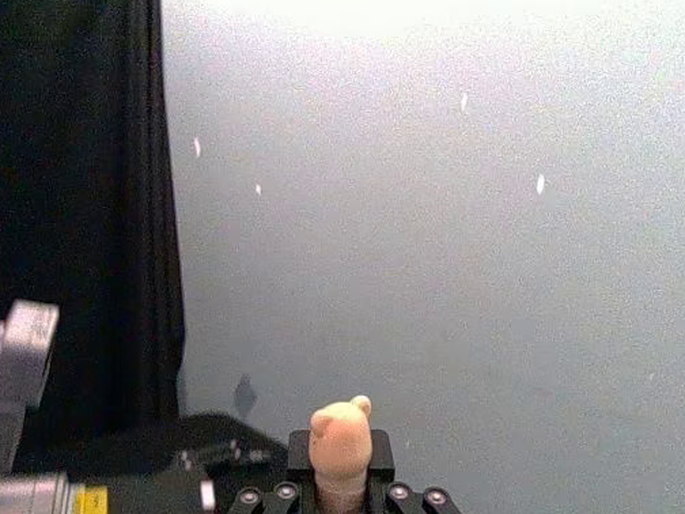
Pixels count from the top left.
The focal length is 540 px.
Operator: Going by depth from the camera, is the spot at pixel x=382, y=76 the nearer one relative to the handle at x=343, y=450?
Robot: No.
Operator: Going by depth from the camera, is the spot at pixel x=284, y=513 the nearer one relative to the spot at pixel x=151, y=309?
Robot: Yes.
Operator: Going by depth from the camera, is the spot at pixel x=517, y=423 the nearer one relative to the spot at pixel x=102, y=218?
Robot: Yes.
Operator: How far is the spot at pixel x=196, y=87 from me, looking through this camera? Tell me briefly.
Robot: The camera is 89.0 cm from the spot at pixel x=196, y=87.
Operator: What distance is the spot at pixel x=231, y=226 from the camera at? Tell me briefly.
Robot: I'd say 83.2 cm.
Operator: How much is the distance from the handle at x=343, y=450 to the spot at pixel x=517, y=423? Tell me briefly.
Robot: Close to 41.4 cm.
